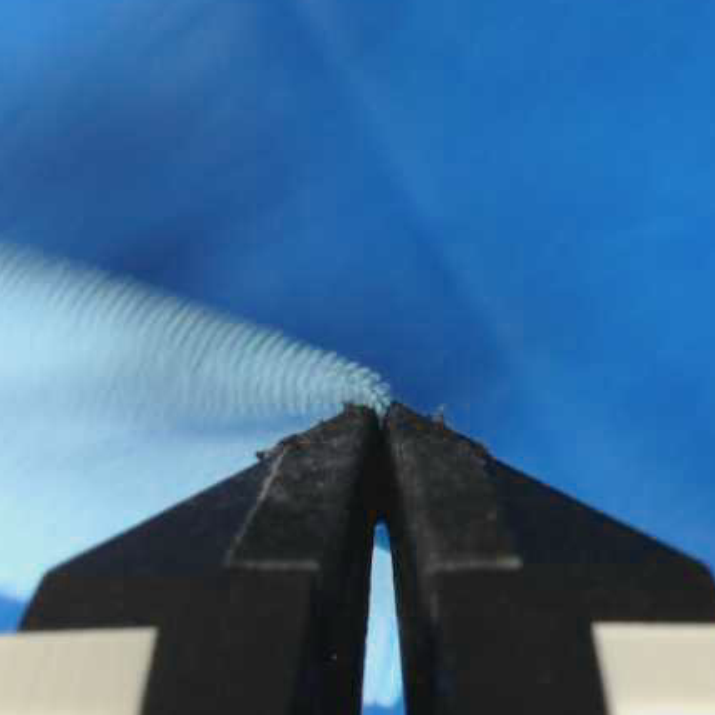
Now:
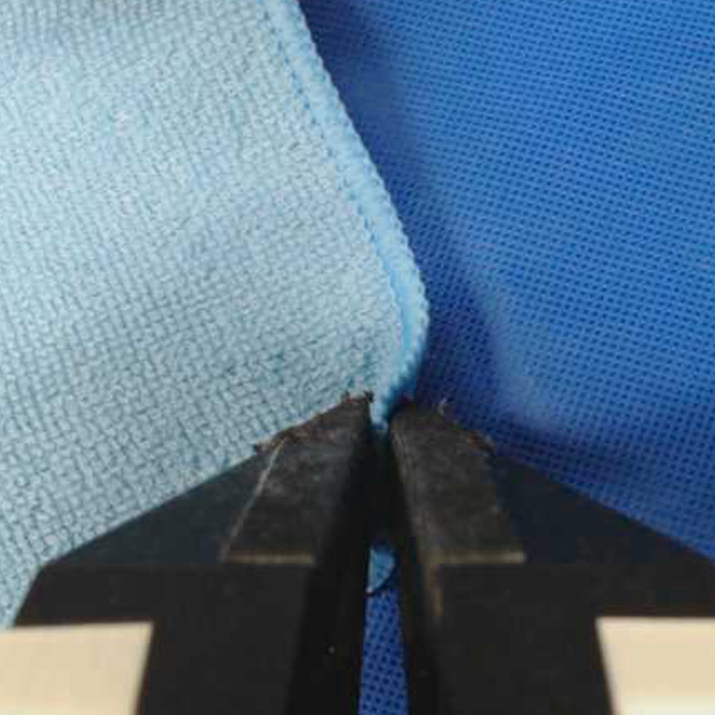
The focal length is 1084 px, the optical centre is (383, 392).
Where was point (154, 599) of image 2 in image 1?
on the gripper
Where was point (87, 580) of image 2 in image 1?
on the gripper
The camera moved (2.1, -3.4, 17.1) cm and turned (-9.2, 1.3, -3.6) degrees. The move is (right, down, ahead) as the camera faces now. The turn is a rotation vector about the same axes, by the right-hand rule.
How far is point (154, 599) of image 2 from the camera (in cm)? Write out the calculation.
In image 1: it moves with the camera, so can't triangulate
Depth by eye: about 8.0 cm
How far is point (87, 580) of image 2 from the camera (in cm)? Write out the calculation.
In image 1: it moves with the camera, so can't triangulate
Depth by eye: about 8.2 cm
